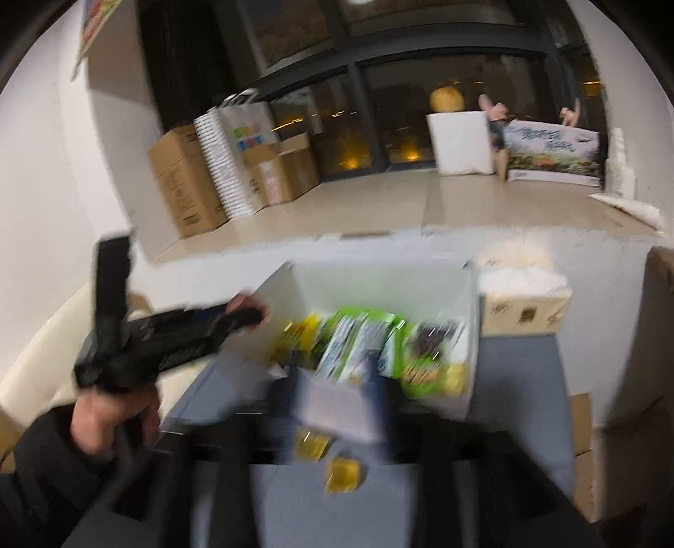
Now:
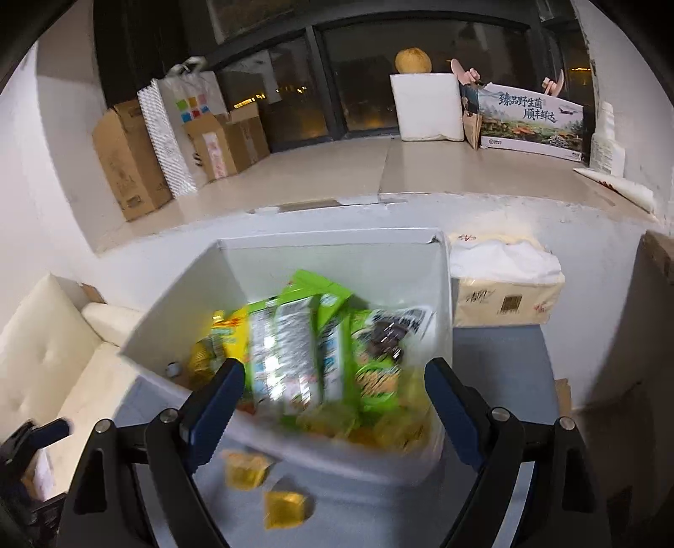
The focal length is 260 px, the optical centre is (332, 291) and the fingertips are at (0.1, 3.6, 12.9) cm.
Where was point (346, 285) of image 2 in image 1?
[397, 302]
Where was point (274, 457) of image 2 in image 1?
[333, 435]
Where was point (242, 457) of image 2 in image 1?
[307, 434]
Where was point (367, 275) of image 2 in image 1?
[413, 294]
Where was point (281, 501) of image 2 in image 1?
[341, 468]
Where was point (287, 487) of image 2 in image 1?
[346, 456]
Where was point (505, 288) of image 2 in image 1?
[522, 302]
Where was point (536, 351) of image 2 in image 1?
[550, 359]
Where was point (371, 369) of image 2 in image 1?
[416, 366]
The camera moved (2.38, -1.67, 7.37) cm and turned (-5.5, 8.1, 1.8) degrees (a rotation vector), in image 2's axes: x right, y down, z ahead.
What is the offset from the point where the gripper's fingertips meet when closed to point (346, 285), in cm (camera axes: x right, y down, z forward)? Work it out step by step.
In image 1: (397, 302)
Lens distortion: too large to triangulate
Depth by eye ≈ 30.6 cm
Right of the camera = (x - centre x) × depth / focal length = (346 - 332) × 30.6 / 260 = 1.6 cm
Down from the camera = (y - centre y) × depth / focal length = (285 - 291) × 30.6 / 260 = -0.7 cm
From the fingertips = (right, down, depth) - fingertips = (1.6, -0.7, 30.6) - (0.1, 3.6, 12.9) = (1.5, -4.3, 17.7) cm
If I closed now, would that point be between the fingertips? no
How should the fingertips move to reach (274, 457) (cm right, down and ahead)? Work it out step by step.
In image 1: (333, 435)
Lens distortion: too large to triangulate
Depth by eye ≈ 21.0 cm
Right of the camera ≈ -5.6 cm
Down from the camera ≈ 16.0 cm
From the fingertips = (right, down, depth) - fingertips = (-5.6, 16.0, 21.0) - (0.1, 3.6, 12.9) = (-5.7, 12.4, 8.1) cm
If I closed now, would that point be between the fingertips? no
